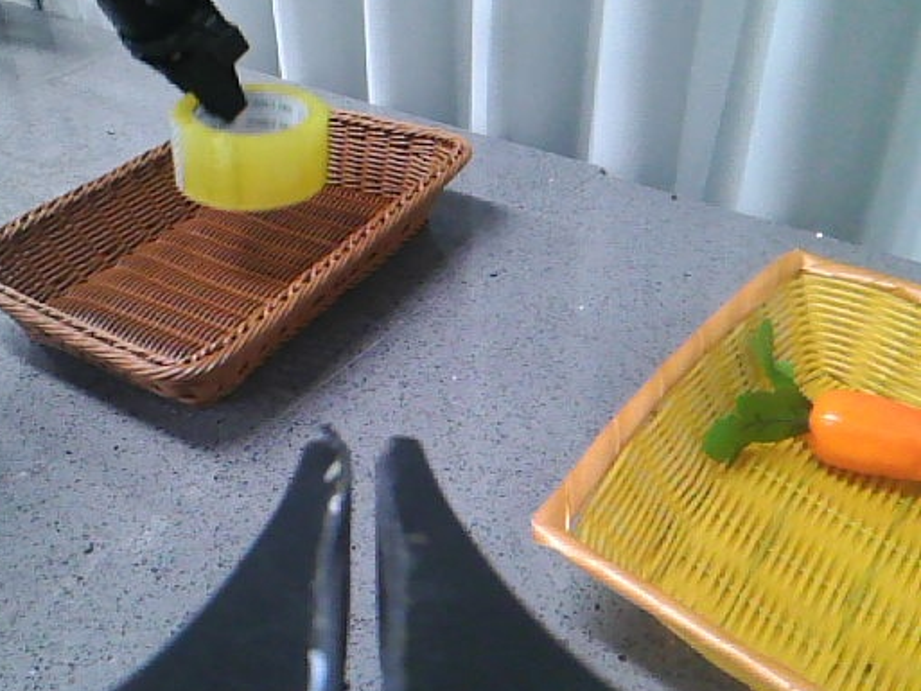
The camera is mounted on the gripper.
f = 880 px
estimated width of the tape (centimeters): 10.9
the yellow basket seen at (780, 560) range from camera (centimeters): 42.1
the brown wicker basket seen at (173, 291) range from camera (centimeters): 64.5
